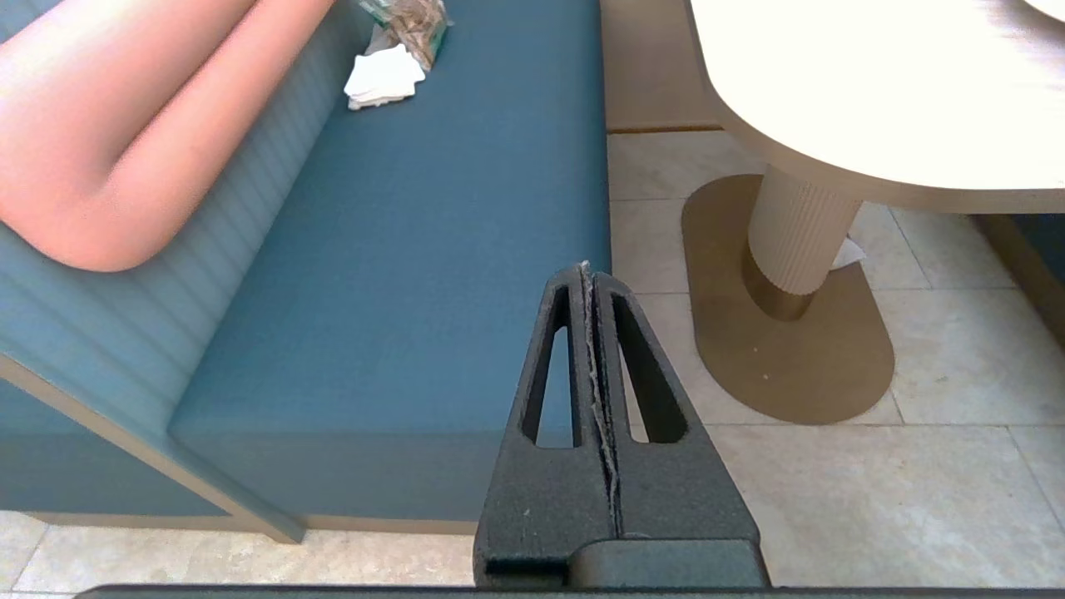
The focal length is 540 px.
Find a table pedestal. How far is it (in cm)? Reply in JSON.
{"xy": [793, 342], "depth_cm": 106.3}
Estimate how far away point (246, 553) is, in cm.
91.1
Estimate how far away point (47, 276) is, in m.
0.467
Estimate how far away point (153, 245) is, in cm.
53.3
